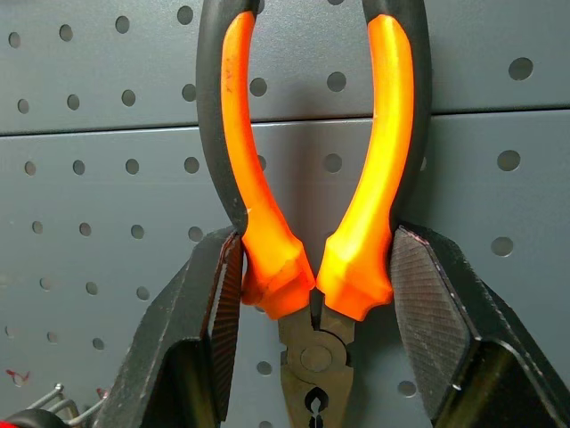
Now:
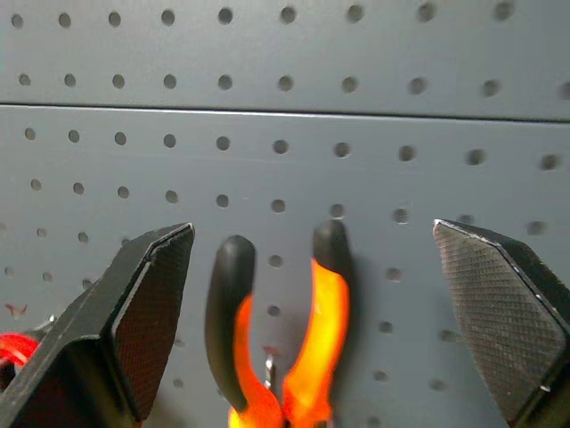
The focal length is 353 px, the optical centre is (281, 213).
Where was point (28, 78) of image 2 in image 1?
[27, 104]
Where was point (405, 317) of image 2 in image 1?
hidden
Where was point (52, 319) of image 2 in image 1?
[58, 387]
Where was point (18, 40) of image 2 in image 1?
[16, 61]
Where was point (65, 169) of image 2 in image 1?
[69, 207]
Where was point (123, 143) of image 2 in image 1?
[135, 171]
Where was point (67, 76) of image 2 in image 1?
[69, 97]
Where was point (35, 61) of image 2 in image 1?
[34, 83]
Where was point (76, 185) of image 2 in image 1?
[82, 225]
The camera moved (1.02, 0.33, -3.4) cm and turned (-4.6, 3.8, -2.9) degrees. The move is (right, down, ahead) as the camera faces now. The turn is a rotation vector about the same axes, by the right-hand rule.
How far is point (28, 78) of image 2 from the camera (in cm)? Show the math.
Match in image 1: (27, 104)
Lens distortion: small
Without the rotation = (27, 104) rotated by (4.6, -3.8, 2.9) degrees = (-12, 51)
Shift in x = -12 - 28 = -40 px
Pixels from centre = -12 - 281 = -293 px
Depth = (focal length * move right - pixels from centre * move ahead) / shift = (353 * 1.02 - (-293) * (-3.4)) / (-40) = (360.06 - 996.2) / (-40) = -636.14 / (-40) = 15.9 cm
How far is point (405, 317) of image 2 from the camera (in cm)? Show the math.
Match in image 1: hidden, so can't triangulate
Estimated depth: about 14.5 cm
